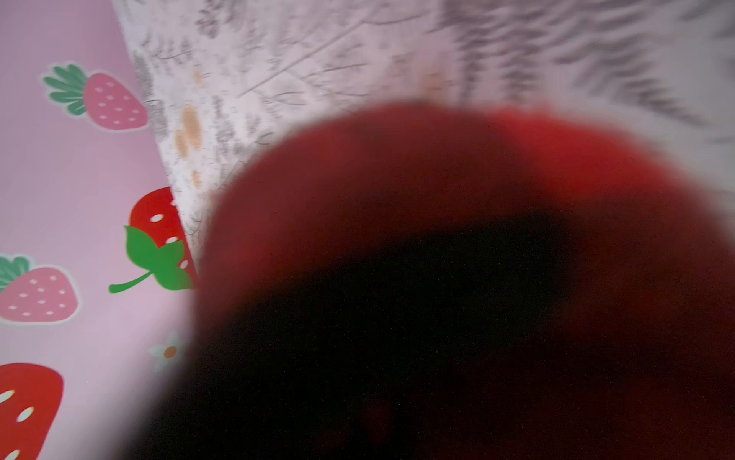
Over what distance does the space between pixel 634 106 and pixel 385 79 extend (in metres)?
0.09

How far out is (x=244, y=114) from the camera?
0.20 metres

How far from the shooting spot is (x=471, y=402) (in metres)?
0.09

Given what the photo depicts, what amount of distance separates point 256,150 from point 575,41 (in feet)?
0.64

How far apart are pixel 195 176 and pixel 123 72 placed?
17.0 cm

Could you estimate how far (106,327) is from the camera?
15.06 inches

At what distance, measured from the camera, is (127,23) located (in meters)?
0.27

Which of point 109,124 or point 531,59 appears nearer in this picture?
point 531,59

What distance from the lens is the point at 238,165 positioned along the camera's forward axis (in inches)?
8.99

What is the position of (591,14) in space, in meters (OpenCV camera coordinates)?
(0.072, -0.065, 0.079)

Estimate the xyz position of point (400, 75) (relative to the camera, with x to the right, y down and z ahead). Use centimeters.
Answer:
(2.0, -7.2, 11.9)

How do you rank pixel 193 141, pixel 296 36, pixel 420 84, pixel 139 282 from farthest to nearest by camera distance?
pixel 139 282 → pixel 193 141 → pixel 296 36 → pixel 420 84

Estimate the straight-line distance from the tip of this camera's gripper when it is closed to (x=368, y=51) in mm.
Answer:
140

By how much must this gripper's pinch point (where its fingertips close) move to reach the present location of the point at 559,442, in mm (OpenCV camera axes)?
(58, 3, -22)

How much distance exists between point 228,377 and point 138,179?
443mm

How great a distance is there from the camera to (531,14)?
8.7 cm

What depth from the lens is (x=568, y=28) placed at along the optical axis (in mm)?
83

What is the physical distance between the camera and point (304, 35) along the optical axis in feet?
0.47

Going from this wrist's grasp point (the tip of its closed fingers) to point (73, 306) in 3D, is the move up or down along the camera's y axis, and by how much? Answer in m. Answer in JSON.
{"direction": "down", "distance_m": 0.034}

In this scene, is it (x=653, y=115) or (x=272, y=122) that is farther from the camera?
(x=272, y=122)

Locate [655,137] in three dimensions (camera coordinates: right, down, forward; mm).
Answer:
(92, -30, 79)

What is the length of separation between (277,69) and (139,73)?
0.792ft

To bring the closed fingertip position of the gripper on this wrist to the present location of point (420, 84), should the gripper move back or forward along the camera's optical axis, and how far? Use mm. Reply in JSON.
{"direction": "forward", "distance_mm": 21}

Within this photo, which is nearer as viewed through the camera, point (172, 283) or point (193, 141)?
point (193, 141)

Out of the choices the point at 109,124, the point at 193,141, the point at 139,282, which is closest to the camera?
the point at 193,141

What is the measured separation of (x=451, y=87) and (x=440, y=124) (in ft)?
0.04

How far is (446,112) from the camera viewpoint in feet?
0.37
